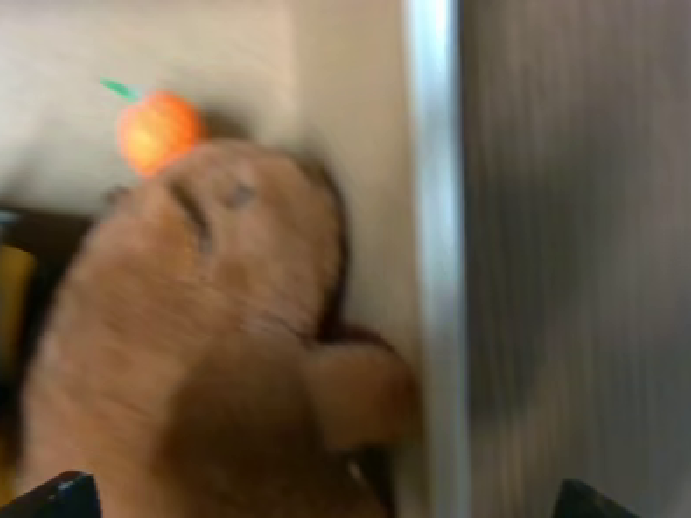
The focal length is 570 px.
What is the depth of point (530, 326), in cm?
23.2
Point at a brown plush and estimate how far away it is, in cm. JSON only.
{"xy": [193, 401], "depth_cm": 12.1}
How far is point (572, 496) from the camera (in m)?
0.09
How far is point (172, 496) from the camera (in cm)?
12.1
